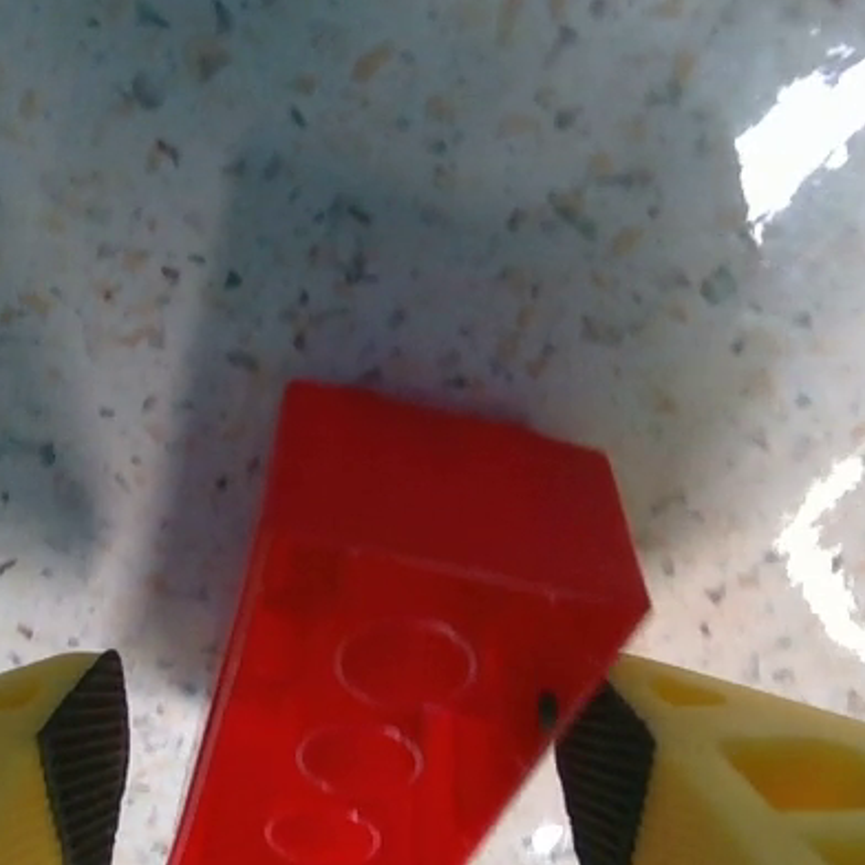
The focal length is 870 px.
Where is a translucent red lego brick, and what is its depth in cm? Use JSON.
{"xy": [442, 581], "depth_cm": 6.7}
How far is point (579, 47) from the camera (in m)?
0.066
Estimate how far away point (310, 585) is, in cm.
6.8
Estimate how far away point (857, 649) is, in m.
0.103
